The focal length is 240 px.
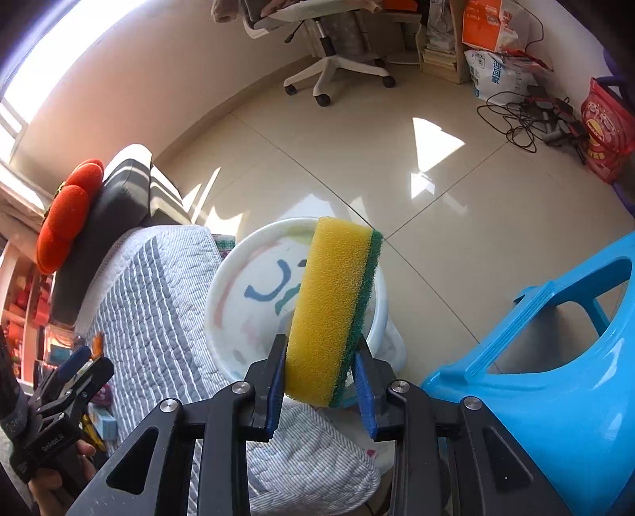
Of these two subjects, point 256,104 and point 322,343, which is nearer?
point 322,343

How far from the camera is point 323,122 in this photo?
828 mm

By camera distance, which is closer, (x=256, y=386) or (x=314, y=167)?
(x=256, y=386)

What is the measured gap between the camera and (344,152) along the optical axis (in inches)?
28.40

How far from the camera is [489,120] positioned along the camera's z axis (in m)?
0.598

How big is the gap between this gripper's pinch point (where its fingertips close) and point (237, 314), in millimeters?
178

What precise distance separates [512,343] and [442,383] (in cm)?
19.1

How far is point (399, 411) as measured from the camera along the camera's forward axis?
0.071 m

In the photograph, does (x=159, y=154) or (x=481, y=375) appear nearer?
(x=481, y=375)

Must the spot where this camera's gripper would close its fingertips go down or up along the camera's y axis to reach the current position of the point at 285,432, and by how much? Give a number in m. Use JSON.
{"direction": "down", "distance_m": 0.133}

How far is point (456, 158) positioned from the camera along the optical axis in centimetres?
58.3

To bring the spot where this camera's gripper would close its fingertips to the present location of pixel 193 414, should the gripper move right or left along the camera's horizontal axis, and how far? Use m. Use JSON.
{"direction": "left", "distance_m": 0.045}

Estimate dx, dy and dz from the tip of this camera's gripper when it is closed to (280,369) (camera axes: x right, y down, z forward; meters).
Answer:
(-0.017, 0.001, -0.034)

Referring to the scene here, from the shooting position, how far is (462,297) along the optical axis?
1.494ft

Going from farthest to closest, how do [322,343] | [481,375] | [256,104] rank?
[256,104], [481,375], [322,343]

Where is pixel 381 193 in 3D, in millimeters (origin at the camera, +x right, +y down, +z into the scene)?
(168, -230, 616)

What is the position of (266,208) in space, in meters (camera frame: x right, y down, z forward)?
(-0.164, -0.220, 0.731)

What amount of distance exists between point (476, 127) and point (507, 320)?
71.9 cm

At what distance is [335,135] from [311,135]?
0.099 meters

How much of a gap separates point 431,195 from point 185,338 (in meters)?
0.628

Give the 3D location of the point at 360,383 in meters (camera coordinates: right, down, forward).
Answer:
(0.017, 0.042, 0.091)

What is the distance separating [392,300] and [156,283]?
0.466m

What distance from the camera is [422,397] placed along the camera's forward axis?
0.234 ft

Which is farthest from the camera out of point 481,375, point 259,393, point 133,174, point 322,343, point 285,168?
point 285,168

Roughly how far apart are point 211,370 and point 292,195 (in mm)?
587

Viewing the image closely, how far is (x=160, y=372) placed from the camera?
294mm

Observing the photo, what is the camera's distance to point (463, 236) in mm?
500
